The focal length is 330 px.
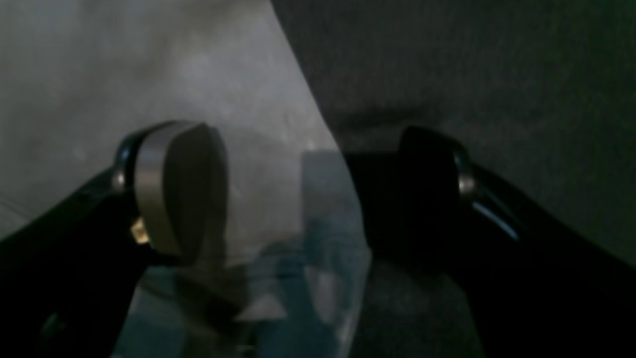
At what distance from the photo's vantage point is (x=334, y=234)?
0.351ft

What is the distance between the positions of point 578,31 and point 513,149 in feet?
0.150

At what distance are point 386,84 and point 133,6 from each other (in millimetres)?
93

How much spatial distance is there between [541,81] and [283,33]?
0.306 ft

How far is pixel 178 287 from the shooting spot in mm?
109

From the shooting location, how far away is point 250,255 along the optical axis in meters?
0.109

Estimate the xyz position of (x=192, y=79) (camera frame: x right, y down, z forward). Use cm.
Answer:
(-4.5, -3.6, 11.7)

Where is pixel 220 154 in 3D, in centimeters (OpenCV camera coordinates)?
(-3.4, -0.9, 11.2)

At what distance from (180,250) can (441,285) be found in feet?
0.323

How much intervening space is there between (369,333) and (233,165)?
79 millimetres

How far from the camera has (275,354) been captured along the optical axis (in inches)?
4.42

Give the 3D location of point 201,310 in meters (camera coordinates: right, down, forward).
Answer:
(-0.040, 0.044, 0.111)

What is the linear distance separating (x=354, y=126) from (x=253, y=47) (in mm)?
46

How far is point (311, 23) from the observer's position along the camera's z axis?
0.117 meters

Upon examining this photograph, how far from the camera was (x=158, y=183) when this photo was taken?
0.070 meters

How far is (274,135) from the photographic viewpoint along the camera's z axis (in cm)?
11.7

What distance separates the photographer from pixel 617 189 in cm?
12.7

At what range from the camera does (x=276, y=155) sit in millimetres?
111
